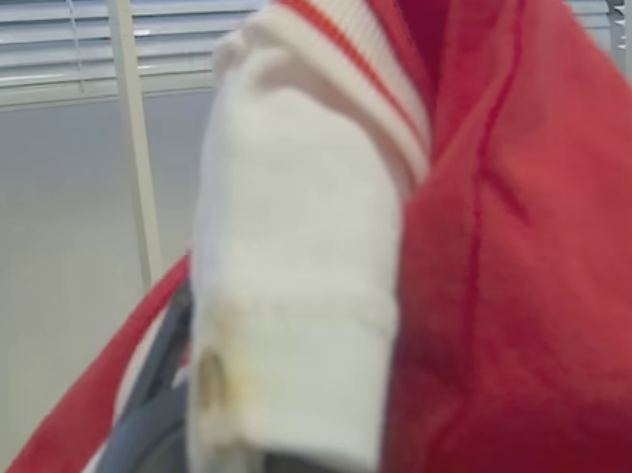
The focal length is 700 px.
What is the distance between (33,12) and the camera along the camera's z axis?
705 mm

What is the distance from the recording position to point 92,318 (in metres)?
0.878

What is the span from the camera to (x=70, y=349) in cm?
86.8

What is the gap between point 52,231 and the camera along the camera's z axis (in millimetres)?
829

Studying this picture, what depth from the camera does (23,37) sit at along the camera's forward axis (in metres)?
0.707

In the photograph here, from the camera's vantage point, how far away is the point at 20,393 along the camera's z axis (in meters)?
0.836

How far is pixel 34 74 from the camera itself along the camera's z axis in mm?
725

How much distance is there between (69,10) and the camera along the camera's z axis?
0.727 meters
